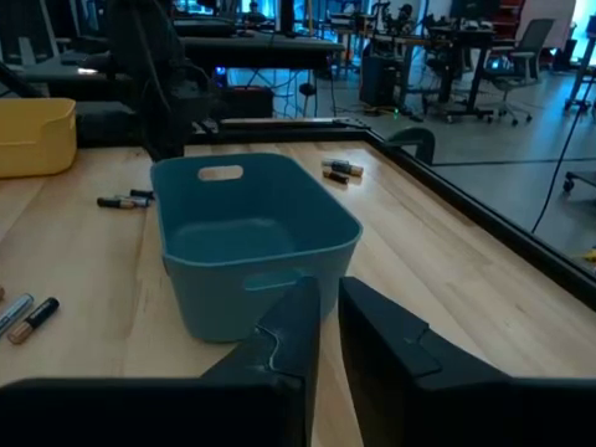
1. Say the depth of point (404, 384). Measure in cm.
6.4 cm.
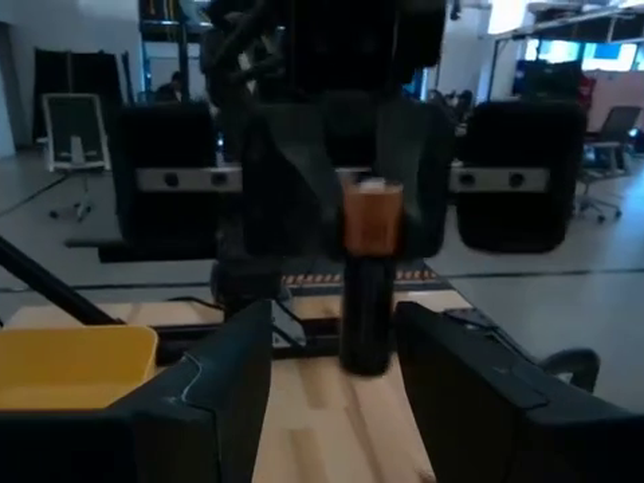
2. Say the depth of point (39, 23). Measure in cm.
476.9 cm.
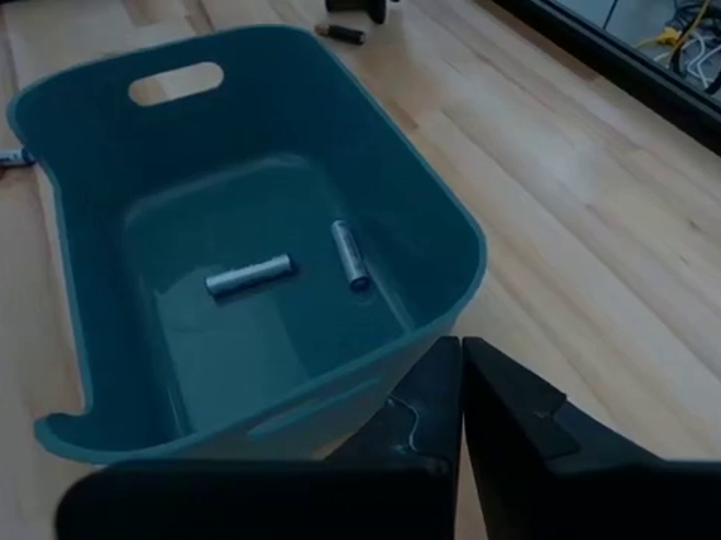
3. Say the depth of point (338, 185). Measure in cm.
28.5 cm.
